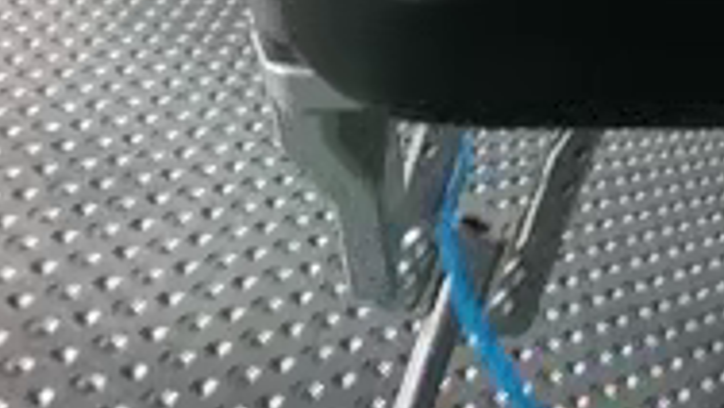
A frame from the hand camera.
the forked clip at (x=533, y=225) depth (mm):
212
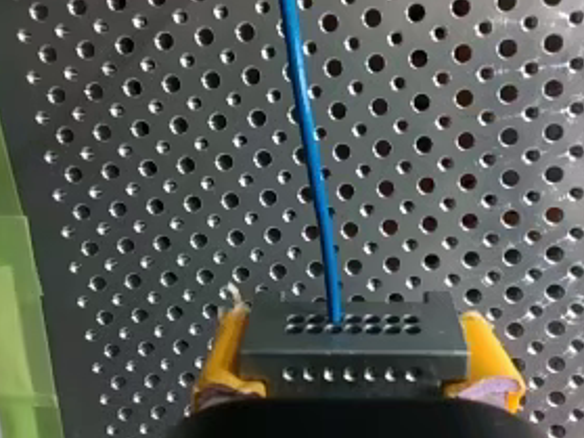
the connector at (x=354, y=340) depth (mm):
112
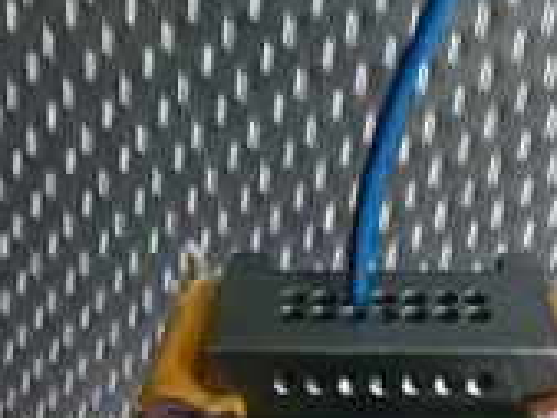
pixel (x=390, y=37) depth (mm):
306
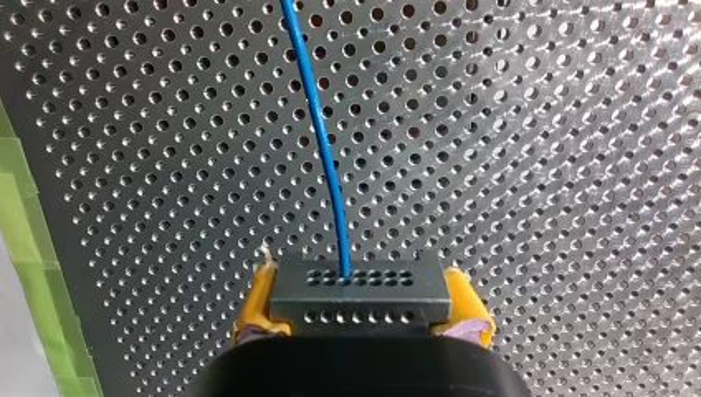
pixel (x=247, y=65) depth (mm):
341
